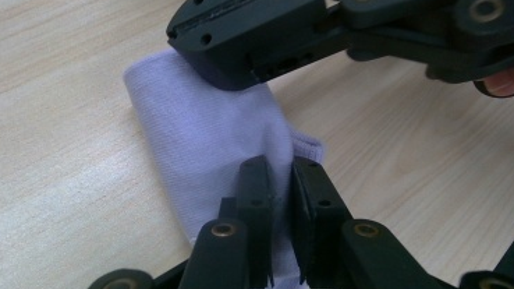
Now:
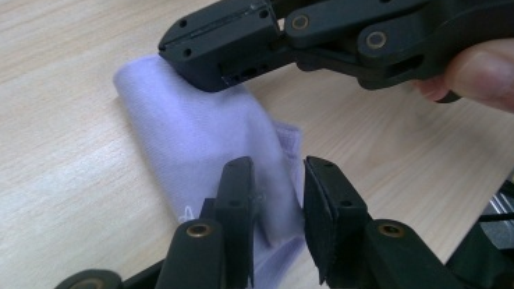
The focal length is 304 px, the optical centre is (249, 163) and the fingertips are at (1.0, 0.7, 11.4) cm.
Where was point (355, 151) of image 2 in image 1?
[382, 158]
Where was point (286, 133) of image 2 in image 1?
[307, 148]
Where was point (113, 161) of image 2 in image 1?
[120, 172]
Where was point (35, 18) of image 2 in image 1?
[40, 23]
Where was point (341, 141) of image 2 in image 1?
[366, 147]
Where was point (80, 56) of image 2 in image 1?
[86, 62]
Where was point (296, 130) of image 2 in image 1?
[318, 145]
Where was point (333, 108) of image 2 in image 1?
[356, 111]
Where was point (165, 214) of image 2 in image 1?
[175, 229]
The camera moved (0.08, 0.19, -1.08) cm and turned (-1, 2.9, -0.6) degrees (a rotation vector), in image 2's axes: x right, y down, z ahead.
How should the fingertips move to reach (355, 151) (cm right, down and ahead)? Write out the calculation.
Match in image 1: (382, 158)
Lens distortion: small
Corrected for the turn = (382, 158) rotated by (1, -2.9, 0.6) degrees = (364, 154)
Shift in x = 364 - 355 = 9 px, too small to triangulate
Depth ≈ 16.5 cm
Right of the camera = (x - centre x) · depth / focal length = (355 - 249) · 16.5 / 304 = 5.8 cm
Down from the camera = (y - centre y) · depth / focal length = (151 - 163) · 16.5 / 304 = -0.7 cm
Offset = (right, down, depth) - fingertips = (5.8, -0.7, 16.5) - (1.0, 0.7, 11.4) = (4.8, -1.4, 5.1) cm
Between the fingers? no
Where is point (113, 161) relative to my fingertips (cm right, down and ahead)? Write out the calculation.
Match in image 1: (120, 172)
Lens distortion: small
Corrected for the turn = (120, 172) rotated by (1, -2.9, 0.6) degrees = (101, 165)
Shift in x = 101 - 113 = -12 px
Pixels from centre = 101 - 249 = -148 px
Depth = (focal length · move right - pixels from centre · move ahead) / shift = (304 · 0.08 - (-148) · (-1.08)) / (-12) = (24.32 - 159.84) / (-12) = -135.52 / (-12) = 11.3 cm
Right of the camera = (x - centre x) · depth / focal length = (113 - 249) · 11.3 / 304 = -5.1 cm
Down from the camera = (y - centre y) · depth / focal length = (161 - 163) · 11.3 / 304 = -0.1 cm
Offset = (right, down, depth) - fingertips = (-5.1, -0.1, 11.3) - (1.0, 0.7, 11.4) = (-6.1, -0.8, -0.1) cm
Between the fingers? no
